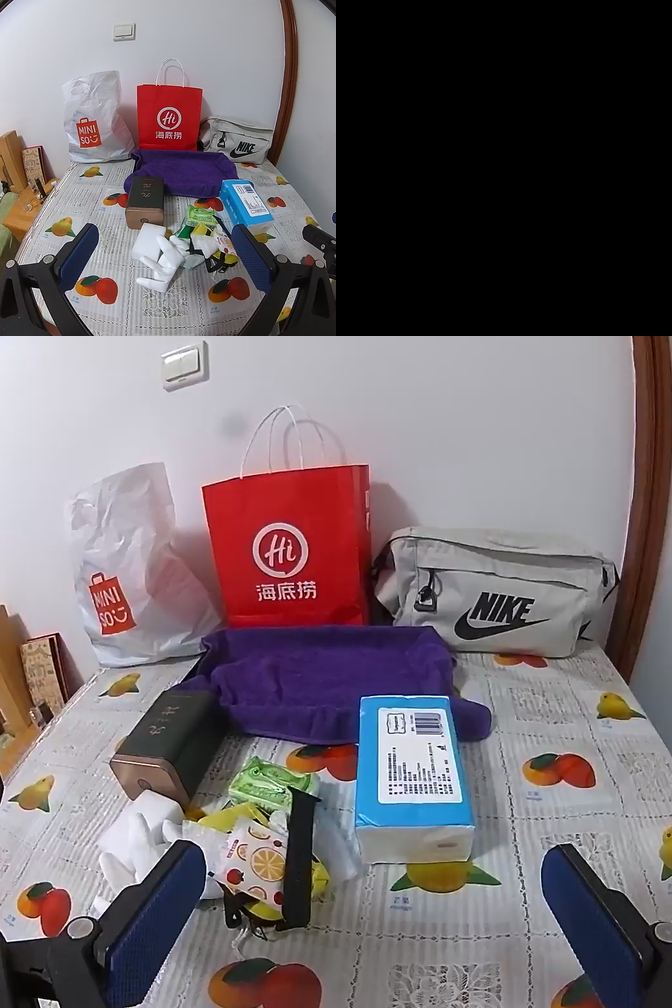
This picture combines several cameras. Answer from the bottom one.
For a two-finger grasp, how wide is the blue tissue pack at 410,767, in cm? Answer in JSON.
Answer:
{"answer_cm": 8.7}
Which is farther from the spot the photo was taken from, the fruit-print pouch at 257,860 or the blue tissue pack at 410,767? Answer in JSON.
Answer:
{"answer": "blue tissue pack"}
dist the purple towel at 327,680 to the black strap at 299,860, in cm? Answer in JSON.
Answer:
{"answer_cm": 29.9}
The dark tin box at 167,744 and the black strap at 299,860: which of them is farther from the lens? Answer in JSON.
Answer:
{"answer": "dark tin box"}
